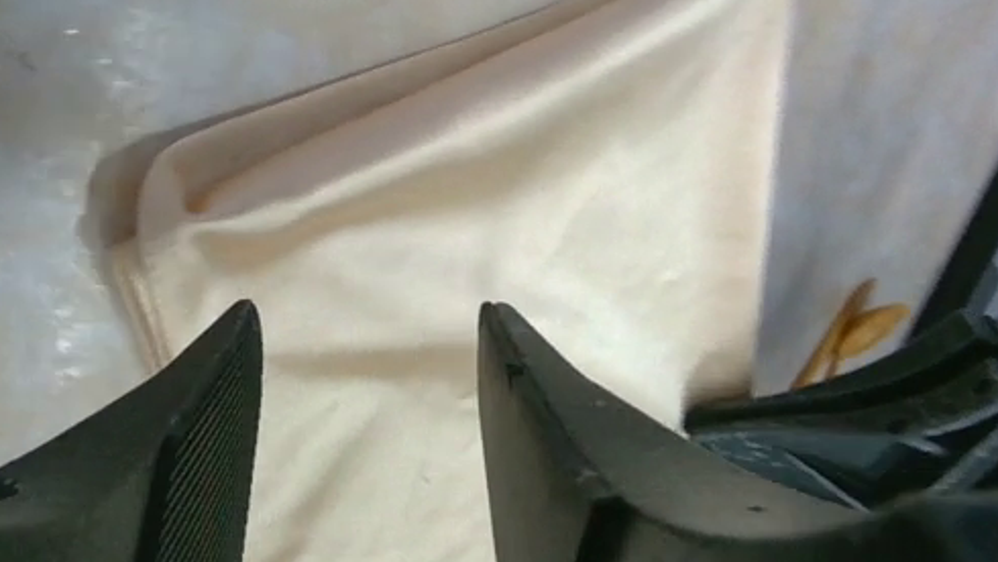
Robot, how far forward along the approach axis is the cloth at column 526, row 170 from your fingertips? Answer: To be level with the cloth at column 526, row 170, the gripper must still advance 4.0 inches.
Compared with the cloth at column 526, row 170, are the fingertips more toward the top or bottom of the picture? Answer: The fingertips are closer to the bottom edge than the cloth at column 526, row 170.
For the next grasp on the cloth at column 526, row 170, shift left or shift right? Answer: Measured against the claw, the cloth at column 526, row 170 lies right.
